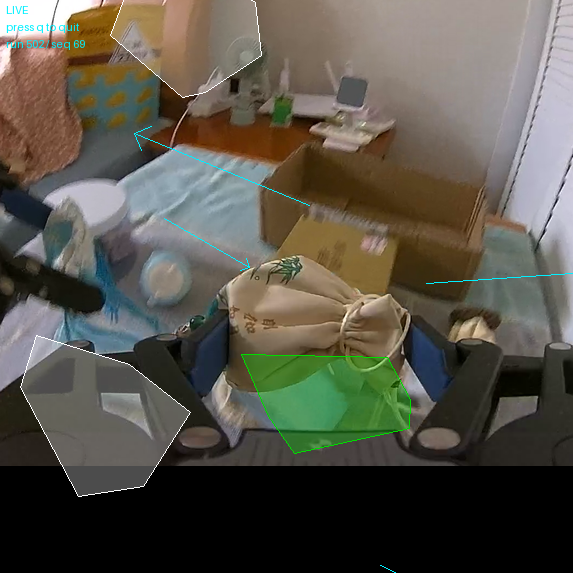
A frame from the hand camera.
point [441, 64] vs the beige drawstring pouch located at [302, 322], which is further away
point [441, 64]

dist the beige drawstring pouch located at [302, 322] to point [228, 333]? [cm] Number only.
2.3

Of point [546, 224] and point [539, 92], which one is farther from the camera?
point [539, 92]

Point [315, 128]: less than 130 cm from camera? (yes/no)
Yes.

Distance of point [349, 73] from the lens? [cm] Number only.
91.1

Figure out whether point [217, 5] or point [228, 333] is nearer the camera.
point [228, 333]

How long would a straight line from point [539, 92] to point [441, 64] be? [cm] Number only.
25.8

